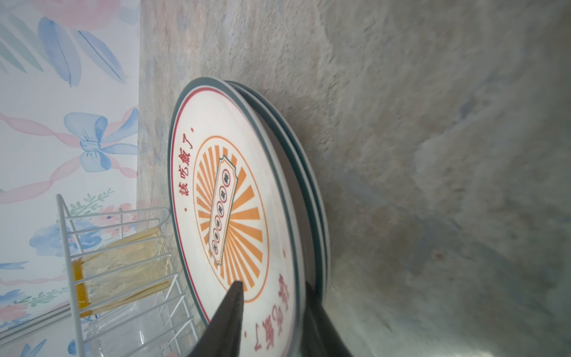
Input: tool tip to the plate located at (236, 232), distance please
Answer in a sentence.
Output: The fingertips are 5.3 cm from the plate located at (236, 232).
